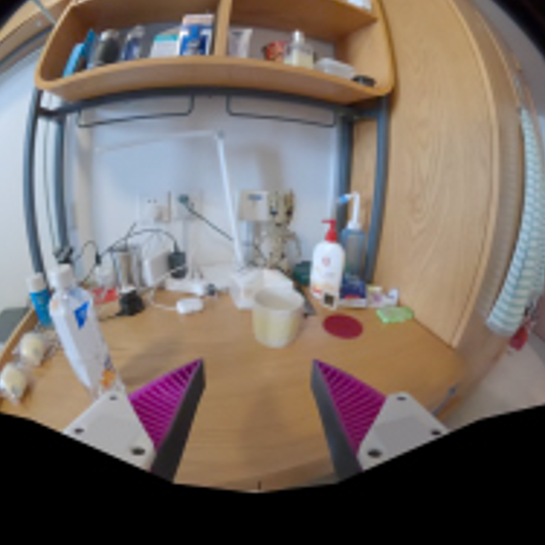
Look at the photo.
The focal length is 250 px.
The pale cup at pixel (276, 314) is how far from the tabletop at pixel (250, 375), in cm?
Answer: Straight line: 10.7 centimeters.
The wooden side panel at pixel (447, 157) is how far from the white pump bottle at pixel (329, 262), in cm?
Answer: Straight line: 36.6 centimeters.
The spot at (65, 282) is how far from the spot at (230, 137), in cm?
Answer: Straight line: 57.3 centimeters.
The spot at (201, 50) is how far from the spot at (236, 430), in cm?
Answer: Straight line: 68.3 centimeters.
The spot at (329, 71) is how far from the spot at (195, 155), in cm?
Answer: Straight line: 41.0 centimeters.
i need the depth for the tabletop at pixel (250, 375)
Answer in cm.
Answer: Its depth is about 37.4 centimeters.
